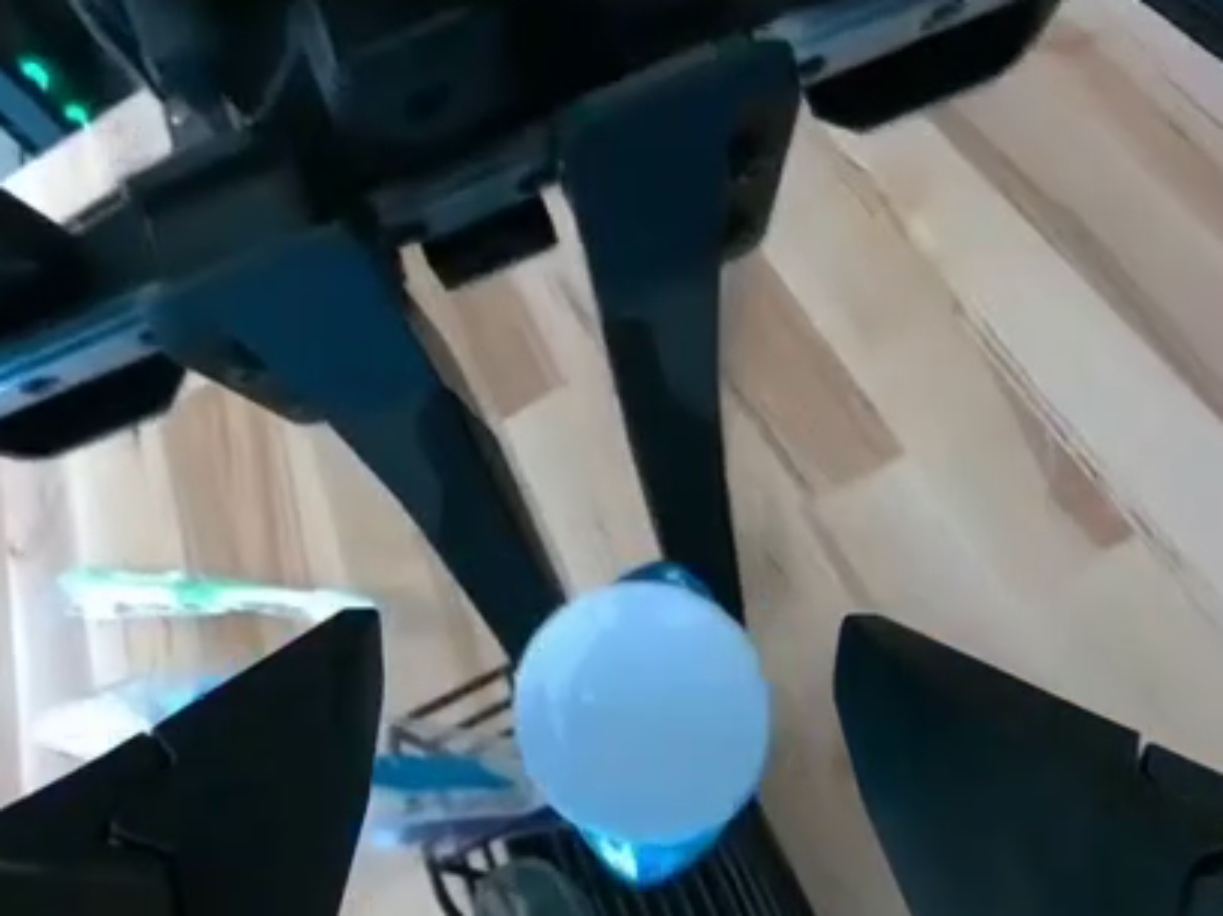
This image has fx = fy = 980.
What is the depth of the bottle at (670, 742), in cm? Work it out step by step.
True size ~ 2.2 cm
Opposite edges: (548, 620), (737, 809)
Size in pixels = sqrt((737 - 548)**2 + (809 - 620)**2) = 267 px
Depth = focal length * true size / size in pixels = 980 * 2.2 / 267 = 8.1 cm
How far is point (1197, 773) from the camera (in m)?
0.07
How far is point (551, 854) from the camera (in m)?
0.25
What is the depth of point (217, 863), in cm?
6.4
